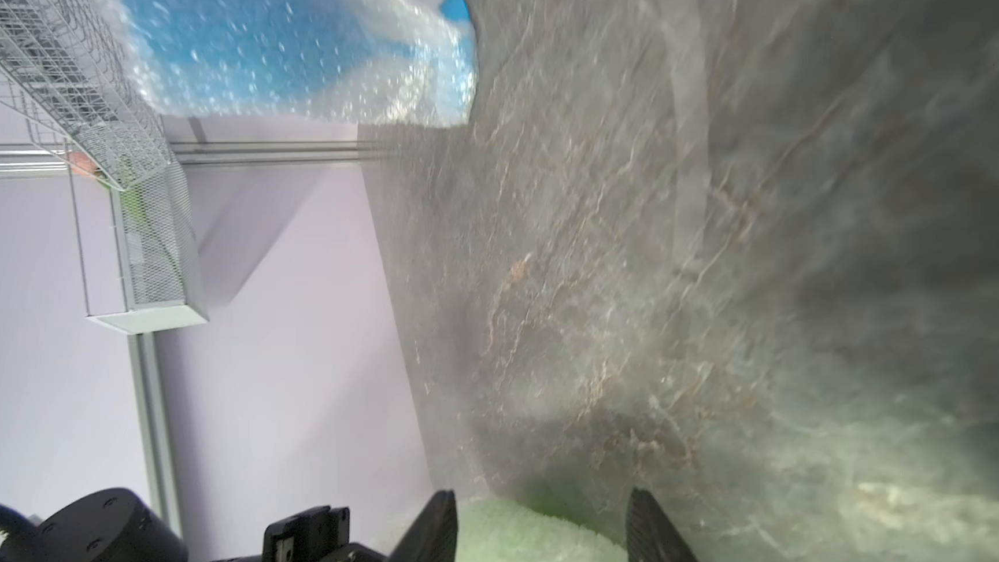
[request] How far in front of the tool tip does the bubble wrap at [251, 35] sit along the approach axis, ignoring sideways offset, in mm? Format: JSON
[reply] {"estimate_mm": 164}
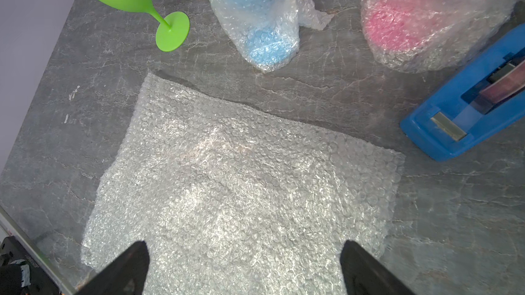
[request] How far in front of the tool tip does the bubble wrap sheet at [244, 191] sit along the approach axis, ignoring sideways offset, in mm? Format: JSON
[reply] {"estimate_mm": 151}
